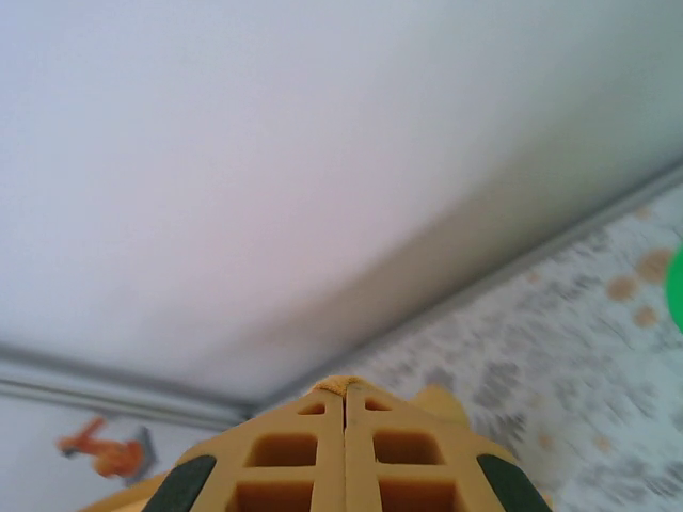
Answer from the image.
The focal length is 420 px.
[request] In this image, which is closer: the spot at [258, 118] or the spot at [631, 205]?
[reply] the spot at [258, 118]
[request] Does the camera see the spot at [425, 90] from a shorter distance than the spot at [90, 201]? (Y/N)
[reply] Y
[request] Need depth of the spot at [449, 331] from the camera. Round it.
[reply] approximately 61 cm
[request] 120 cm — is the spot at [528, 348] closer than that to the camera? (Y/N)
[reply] Y
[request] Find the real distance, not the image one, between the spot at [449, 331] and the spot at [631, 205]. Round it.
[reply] approximately 28 cm
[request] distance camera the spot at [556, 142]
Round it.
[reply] approximately 45 cm
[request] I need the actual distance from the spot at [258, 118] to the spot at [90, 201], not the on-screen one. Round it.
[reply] approximately 24 cm
